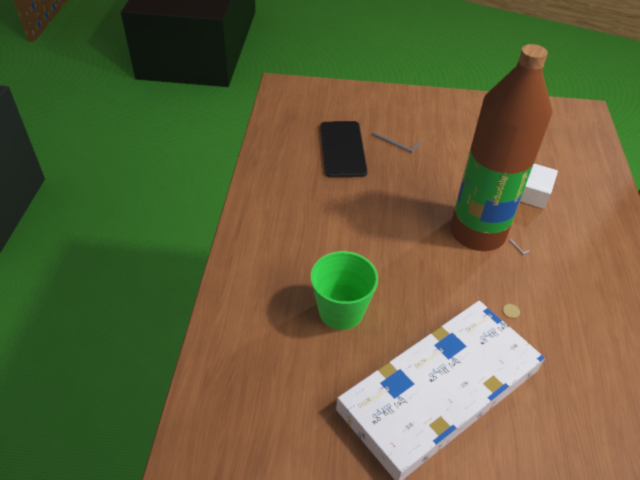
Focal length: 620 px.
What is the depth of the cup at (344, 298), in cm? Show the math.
Actual size ~ 10.2 cm
Edge pixels: (344, 252), (344, 329)
Size in pixels = 329 - 252 = 77 px
Distance = focal length * actual size / size in pixels = 620 * 10.2 / 77 = 82.1 cm
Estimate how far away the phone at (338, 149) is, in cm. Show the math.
Actual size ~ 6.9 cm
Edge pixels: (323, 151), (362, 147)
Size in pixels = sqrt((362 - 323)**2 + (151 - 147)**2) = 39 px
Distance = focal length * actual size / size in pixels = 620 * 6.9 / 39 = 109.7 cm
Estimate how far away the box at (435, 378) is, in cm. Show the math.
Actual size ~ 11.4 cm
Edge pixels: (411, 347), (472, 423)
Size in pixels = sqrt((472 - 411)**2 + (423 - 347)**2) = 97 px
Distance = focal length * actual size / size in pixels = 620 * 11.4 / 97 = 72.9 cm
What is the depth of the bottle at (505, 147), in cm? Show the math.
Actual size ~ 8.4 cm
Edge pixels: (474, 136), (535, 158)
Size in pixels = sqrt((535 - 474)**2 + (158 - 136)**2) = 65 px
Distance = focal length * actual size / size in pixels = 620 * 8.4 / 65 = 80.1 cm
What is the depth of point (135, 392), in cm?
178.1
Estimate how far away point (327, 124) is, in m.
1.132
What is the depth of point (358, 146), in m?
1.091
